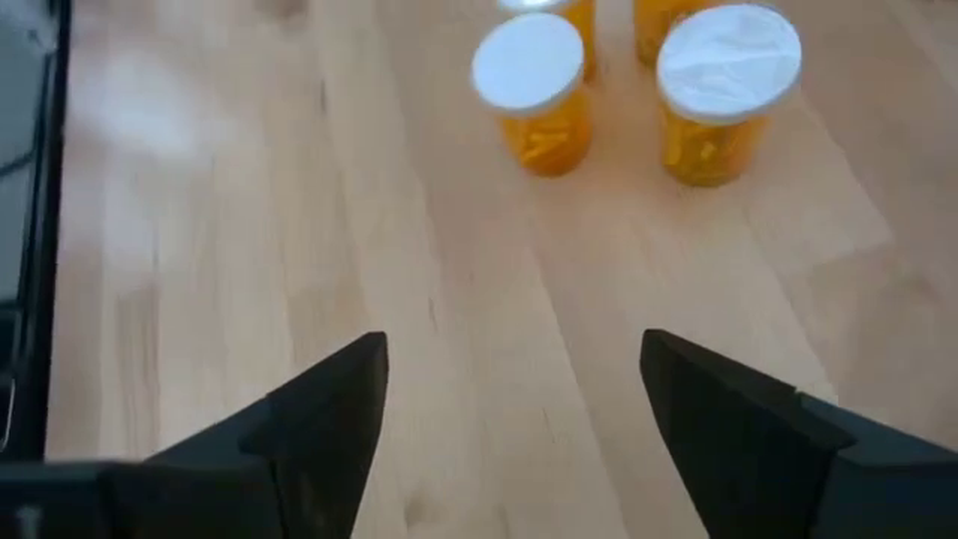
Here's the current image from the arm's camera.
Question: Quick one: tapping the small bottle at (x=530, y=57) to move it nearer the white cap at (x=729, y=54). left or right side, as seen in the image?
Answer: Left

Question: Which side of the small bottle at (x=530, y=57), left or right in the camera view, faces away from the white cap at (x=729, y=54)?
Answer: Left

